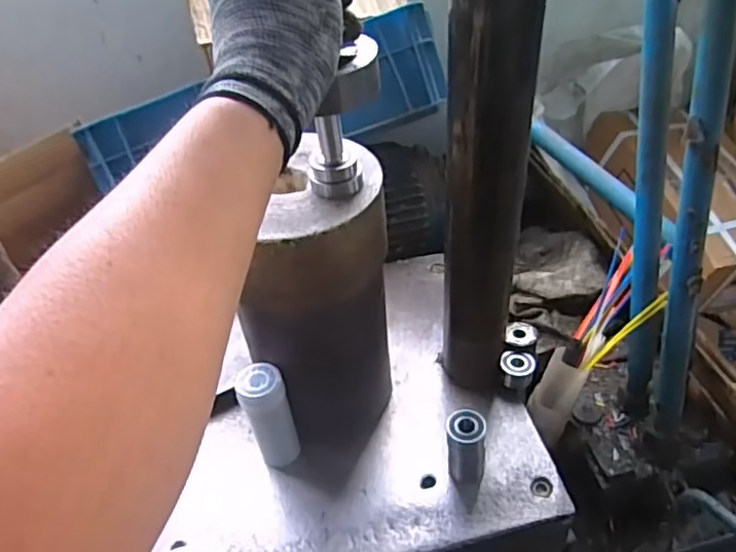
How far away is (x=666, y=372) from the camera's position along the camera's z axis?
59.7 centimetres

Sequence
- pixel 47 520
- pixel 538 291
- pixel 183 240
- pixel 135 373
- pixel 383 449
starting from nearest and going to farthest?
pixel 47 520, pixel 135 373, pixel 183 240, pixel 383 449, pixel 538 291

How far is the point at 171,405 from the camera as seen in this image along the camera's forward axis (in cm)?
23.1

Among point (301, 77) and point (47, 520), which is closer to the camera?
point (47, 520)

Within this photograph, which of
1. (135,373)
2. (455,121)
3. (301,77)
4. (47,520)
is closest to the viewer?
(47,520)

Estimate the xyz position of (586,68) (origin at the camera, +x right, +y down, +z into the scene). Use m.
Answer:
(0.401, -0.377, 1.134)

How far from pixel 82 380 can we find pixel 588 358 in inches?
21.90

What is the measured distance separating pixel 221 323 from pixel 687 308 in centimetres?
45.1

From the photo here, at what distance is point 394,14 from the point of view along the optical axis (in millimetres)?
742

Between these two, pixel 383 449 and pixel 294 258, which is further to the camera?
pixel 383 449

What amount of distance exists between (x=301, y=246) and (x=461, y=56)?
0.17 meters

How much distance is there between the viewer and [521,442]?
0.58 m

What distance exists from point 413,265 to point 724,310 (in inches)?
24.12

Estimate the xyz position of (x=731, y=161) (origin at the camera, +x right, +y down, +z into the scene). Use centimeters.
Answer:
(62.9, -19.7, 104.4)

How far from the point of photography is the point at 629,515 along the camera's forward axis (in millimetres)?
708

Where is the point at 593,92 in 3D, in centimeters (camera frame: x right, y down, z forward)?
(39.6, -32.0, 108.0)

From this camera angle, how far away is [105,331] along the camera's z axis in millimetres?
222

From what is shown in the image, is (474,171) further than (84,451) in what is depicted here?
Yes

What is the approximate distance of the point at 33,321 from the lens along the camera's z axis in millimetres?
219

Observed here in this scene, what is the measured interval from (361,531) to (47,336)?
1.269 ft

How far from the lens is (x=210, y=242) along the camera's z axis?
0.884ft

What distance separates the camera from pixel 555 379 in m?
0.67

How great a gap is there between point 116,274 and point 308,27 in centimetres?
17.1
